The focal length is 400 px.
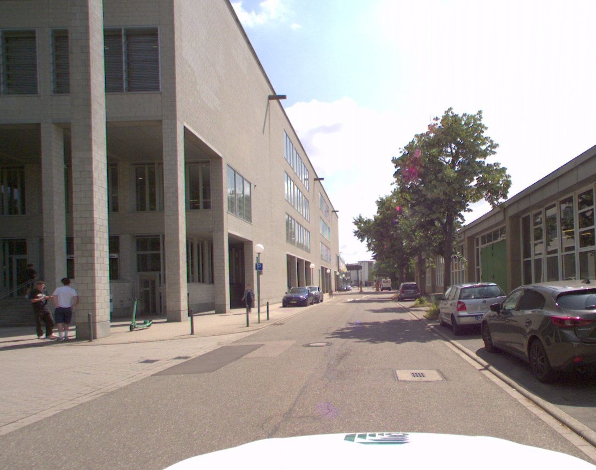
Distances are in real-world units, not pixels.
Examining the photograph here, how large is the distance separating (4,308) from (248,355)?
58.6ft

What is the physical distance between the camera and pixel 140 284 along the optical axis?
25.5m

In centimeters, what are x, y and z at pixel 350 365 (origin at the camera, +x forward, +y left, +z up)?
(724, -101, -243)

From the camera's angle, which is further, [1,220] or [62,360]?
[1,220]

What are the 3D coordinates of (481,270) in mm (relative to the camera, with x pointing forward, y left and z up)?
(22090, -10986, -1984)

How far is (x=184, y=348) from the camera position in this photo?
11.3 meters

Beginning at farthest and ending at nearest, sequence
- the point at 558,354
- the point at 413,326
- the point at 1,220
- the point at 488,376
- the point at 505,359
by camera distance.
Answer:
the point at 1,220
the point at 413,326
the point at 505,359
the point at 488,376
the point at 558,354

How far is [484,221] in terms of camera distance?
19.7 meters

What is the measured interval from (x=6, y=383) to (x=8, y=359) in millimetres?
3099

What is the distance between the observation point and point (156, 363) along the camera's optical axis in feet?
29.9

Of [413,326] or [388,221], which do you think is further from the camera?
[388,221]

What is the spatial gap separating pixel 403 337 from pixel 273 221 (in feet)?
84.7

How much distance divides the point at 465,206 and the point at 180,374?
1218 centimetres

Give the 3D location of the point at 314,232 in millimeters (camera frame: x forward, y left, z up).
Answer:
(60628, -2917, 356)

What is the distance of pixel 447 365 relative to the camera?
6828 millimetres

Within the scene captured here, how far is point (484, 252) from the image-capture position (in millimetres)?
21442

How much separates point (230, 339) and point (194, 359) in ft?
11.1

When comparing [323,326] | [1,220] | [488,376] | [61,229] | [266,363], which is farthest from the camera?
[1,220]

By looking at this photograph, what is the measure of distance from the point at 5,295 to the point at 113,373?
890 inches

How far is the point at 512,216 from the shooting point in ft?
52.8

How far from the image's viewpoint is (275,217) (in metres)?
37.0

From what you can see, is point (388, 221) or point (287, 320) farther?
point (388, 221)

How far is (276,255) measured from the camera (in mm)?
36442
